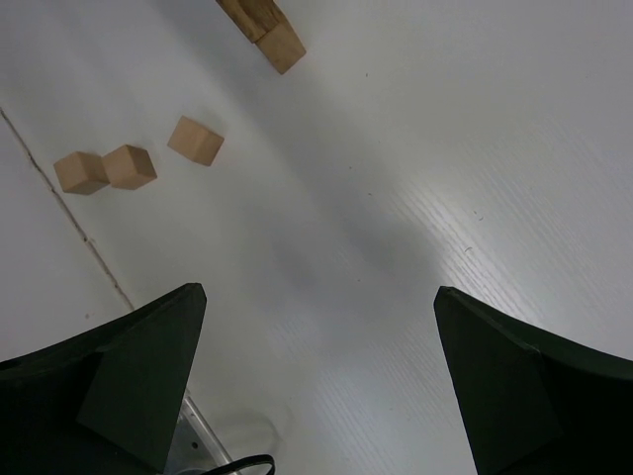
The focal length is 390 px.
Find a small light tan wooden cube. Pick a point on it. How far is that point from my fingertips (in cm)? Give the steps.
Where the fingertips would meet: pixel (316, 298), depth ≈ 14.9 cm
Small light tan wooden cube: pixel (199, 143), depth ≈ 32.8 cm
Ahead = object depth - fingertip depth = 32.8 - 14.9 = 17.9 cm
Right of the fingertips ≈ -10.2 cm
Down from the fingertips ≈ -10.5 cm
Straight-line distance = √(ahead² + right² + down²) = √(17.9² + (-10.2)² + (-10.5)²) = 23.1 cm
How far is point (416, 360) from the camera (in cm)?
32.3
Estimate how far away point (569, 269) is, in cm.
29.8
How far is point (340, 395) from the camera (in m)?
0.338
